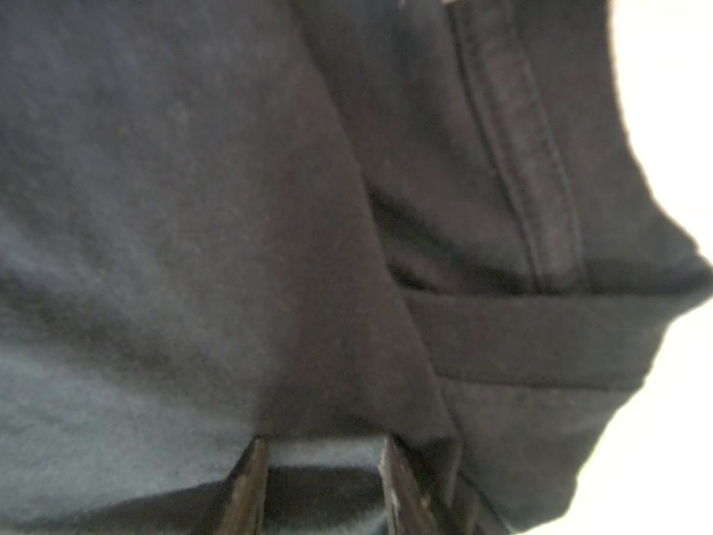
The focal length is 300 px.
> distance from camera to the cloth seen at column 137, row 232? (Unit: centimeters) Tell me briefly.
6.3 centimetres.
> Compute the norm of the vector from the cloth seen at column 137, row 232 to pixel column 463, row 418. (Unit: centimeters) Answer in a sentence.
It's about 9.2 centimetres.
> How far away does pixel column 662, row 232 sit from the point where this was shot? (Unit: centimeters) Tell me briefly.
7.4 centimetres or so.
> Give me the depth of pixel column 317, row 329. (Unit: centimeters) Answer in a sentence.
The depth is 7.3 centimetres.
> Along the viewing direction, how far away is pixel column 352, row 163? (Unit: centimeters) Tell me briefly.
Approximately 6.4 centimetres.
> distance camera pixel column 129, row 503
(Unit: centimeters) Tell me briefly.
Close to 8.9 centimetres.
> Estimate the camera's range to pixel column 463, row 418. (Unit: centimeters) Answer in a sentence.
It's roughly 8.3 centimetres from the lens.
